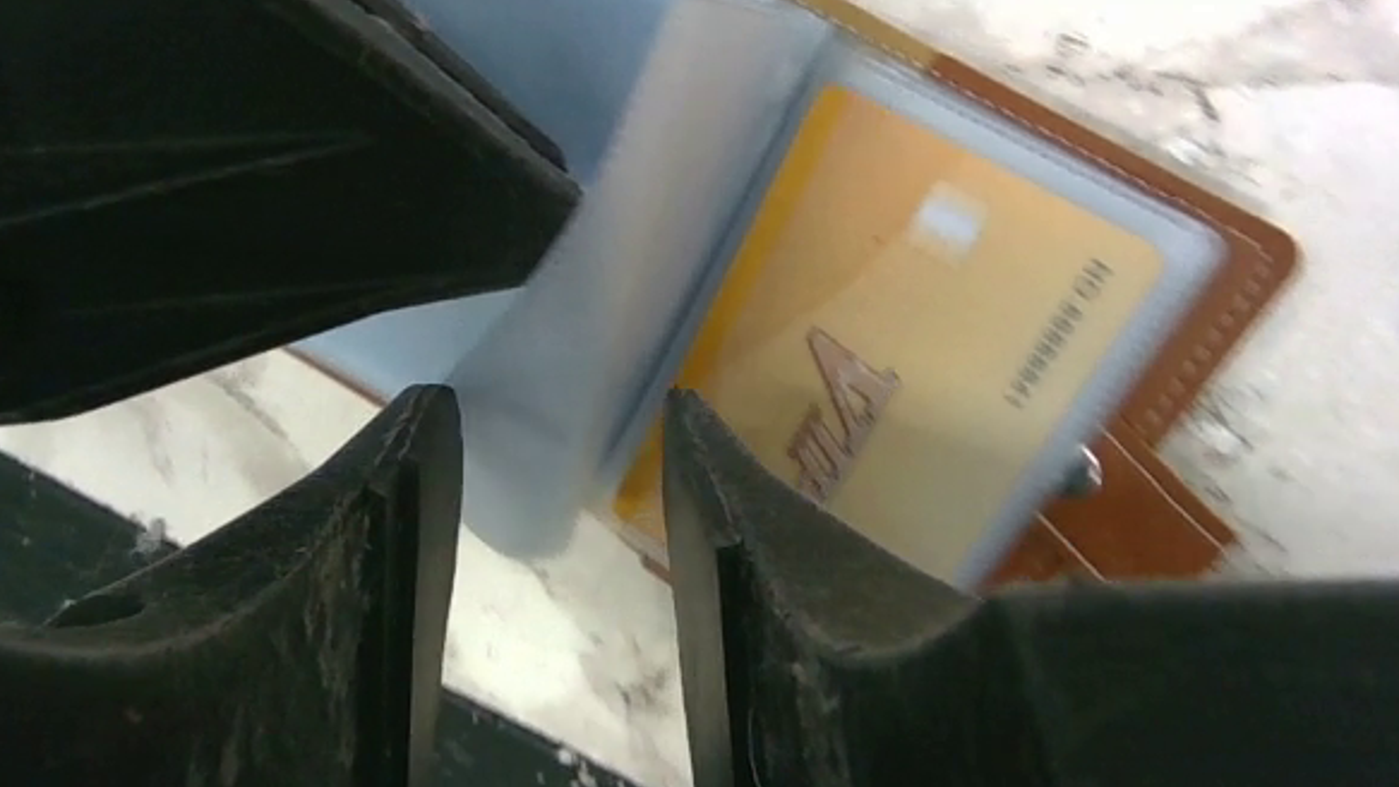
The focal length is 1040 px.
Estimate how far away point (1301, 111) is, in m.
0.147
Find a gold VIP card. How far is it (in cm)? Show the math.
Pixel: (929, 296)
Opposite edges: (742, 244), (1064, 420)
Span in the image = √((1064 − 742)² + (420 − 244)²) = 367 px
Physical span ≈ 5.5 cm
Distance from the camera = focal length × physical span ÷ span in the image = 1040 × 5.5 ÷ 367 = 15.6 cm
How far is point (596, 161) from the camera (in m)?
0.168
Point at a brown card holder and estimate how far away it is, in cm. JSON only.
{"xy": [1136, 531], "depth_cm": 15.5}
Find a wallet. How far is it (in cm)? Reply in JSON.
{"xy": [881, 255], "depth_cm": 16.1}
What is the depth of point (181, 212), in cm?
11.5
